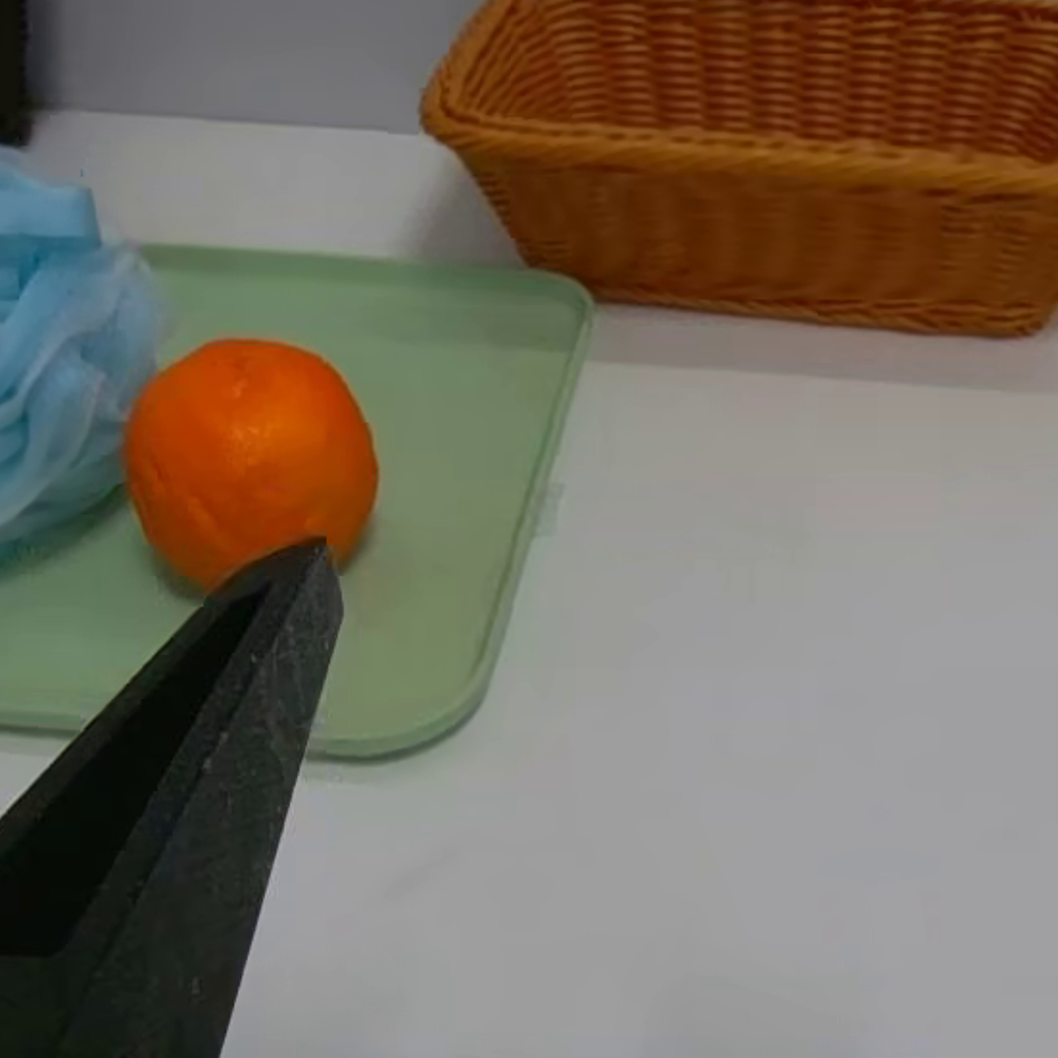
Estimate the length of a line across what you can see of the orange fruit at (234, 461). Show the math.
True size ≈ 7.0 cm
Edges: (126, 481), (370, 437)
Size in the image = √((370 − 126)² + (481 − 437)²) = 248 px
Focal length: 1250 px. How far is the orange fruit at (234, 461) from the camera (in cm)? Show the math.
Depth = focal length × true size / size in the image = 1250 × 7.0 / 248 = 35.3 cm
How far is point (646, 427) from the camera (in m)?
0.476
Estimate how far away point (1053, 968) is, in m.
0.315
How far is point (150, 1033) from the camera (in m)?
0.078
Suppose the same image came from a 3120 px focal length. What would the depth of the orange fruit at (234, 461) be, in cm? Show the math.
Depth = focal length × true size / size in the image = 3120 × 7.0 / 248 = 88.1 cm
